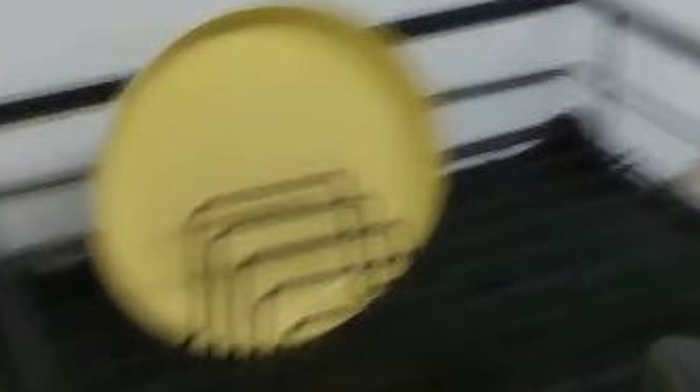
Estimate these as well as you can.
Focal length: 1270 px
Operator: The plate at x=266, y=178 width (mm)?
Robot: My estimate is 196 mm.
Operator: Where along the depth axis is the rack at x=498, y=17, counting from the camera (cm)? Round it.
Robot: The depth is 85 cm.
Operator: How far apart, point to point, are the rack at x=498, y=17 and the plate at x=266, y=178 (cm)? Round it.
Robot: approx 24 cm
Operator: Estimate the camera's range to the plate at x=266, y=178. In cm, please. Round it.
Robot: The camera is 69 cm from the plate at x=266, y=178.
